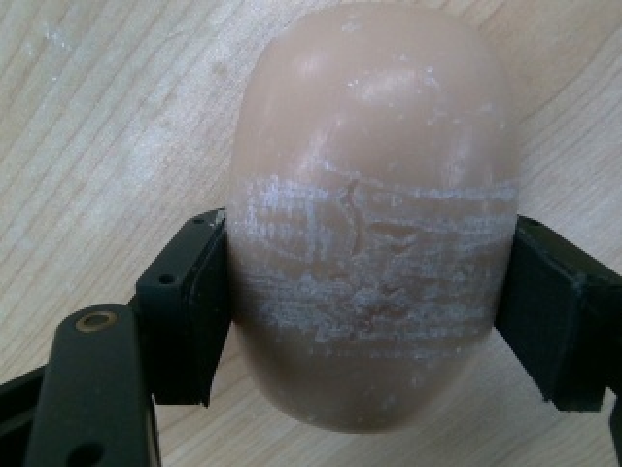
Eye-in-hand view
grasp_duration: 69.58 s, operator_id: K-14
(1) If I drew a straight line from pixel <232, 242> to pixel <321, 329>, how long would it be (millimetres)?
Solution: 22 mm.
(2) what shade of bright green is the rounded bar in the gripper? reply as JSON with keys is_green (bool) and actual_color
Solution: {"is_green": false, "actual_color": "tan"}
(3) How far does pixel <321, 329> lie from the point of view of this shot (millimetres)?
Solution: 70 mm.
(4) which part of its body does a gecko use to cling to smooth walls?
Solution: A gecko clings with its toe pads, which are covered in tiny hairs.
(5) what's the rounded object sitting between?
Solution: two black gripper jaws
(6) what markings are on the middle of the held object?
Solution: whitish scuffed lines and cracks
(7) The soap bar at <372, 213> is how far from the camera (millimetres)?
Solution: 63 mm.
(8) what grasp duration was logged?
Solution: The logged grasp duration was 69.58 s.
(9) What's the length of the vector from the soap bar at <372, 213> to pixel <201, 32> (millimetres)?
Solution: 60 mm.
